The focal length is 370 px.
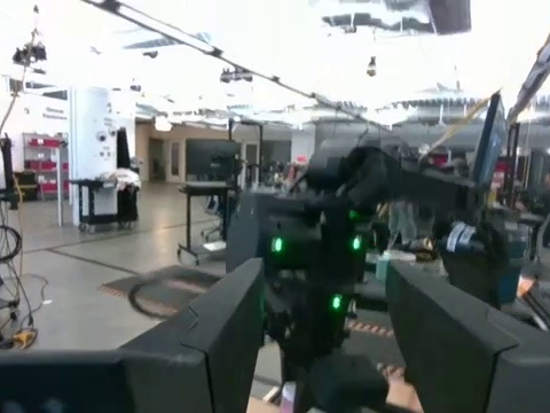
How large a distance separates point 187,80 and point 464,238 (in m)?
5.420

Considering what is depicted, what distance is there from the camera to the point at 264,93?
5.318 meters

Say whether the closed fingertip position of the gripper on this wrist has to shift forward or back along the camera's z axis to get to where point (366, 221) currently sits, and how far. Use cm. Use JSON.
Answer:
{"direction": "forward", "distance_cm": 21.1}

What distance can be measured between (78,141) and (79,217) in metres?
1.086

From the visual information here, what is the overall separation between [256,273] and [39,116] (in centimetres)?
644.4

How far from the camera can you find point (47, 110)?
17.921 feet

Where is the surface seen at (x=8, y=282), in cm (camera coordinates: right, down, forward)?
(-221.8, 63.7, 317.6)

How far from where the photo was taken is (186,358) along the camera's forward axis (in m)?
0.055

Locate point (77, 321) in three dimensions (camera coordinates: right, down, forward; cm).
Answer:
(-148.1, 86.7, 283.8)

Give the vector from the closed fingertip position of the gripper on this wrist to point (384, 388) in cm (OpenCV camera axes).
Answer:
(7.4, 12.9, 18.8)

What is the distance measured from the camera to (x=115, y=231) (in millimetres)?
5561

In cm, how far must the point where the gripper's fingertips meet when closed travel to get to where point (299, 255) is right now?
19.2

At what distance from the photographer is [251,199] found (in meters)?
0.298

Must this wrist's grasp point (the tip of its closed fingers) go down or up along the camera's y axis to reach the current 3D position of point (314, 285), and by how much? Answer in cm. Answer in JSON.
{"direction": "down", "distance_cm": 4.8}

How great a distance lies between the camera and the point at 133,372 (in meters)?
0.037

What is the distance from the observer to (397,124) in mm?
5329

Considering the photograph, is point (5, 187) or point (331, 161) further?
point (5, 187)

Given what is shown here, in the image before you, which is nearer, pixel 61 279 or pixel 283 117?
pixel 61 279

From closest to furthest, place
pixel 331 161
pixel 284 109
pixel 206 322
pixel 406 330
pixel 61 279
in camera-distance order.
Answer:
pixel 206 322
pixel 406 330
pixel 331 161
pixel 61 279
pixel 284 109

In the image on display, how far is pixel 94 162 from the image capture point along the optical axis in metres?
5.396

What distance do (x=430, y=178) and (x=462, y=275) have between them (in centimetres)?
19.3

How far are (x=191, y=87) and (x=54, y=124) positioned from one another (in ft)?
6.808

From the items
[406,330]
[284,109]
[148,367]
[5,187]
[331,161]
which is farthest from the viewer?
[284,109]

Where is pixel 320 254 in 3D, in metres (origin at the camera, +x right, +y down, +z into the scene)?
(0.039, 0.040, 0.314)

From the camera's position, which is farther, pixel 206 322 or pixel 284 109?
pixel 284 109

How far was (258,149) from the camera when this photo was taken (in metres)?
5.522

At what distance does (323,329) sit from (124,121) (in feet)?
19.281
